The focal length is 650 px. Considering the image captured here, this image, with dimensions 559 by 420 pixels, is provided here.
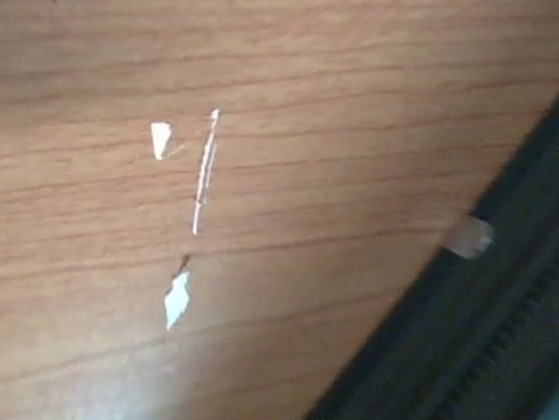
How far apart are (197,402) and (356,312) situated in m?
0.05

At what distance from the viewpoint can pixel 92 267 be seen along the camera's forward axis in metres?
0.15

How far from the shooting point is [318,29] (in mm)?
156

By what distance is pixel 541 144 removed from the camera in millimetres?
174

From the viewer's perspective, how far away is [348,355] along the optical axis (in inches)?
6.86

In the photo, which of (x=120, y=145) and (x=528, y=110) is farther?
(x=528, y=110)

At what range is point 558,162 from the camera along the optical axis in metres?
0.17

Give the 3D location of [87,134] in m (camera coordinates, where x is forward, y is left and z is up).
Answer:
(0.144, 0.042, 0.016)

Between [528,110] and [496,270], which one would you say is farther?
[528,110]

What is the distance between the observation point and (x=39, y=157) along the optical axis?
142 mm

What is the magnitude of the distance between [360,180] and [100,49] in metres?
0.07

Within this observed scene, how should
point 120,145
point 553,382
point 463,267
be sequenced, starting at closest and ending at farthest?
point 553,382 < point 120,145 < point 463,267

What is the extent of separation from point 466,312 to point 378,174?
41mm

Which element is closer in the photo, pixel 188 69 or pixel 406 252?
pixel 188 69

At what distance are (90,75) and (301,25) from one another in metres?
0.05

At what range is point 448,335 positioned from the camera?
15.5 centimetres

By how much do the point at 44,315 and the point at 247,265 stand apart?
48mm

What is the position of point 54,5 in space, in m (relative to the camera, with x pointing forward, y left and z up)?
(0.137, 0.047, 0.042)

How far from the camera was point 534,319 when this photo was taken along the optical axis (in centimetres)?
13.8

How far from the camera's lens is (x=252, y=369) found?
166 mm

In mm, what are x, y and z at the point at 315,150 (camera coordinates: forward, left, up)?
(161, -9, 14)

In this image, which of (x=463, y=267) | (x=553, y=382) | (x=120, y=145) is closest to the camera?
(x=553, y=382)

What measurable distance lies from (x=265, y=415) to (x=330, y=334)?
1.08 inches
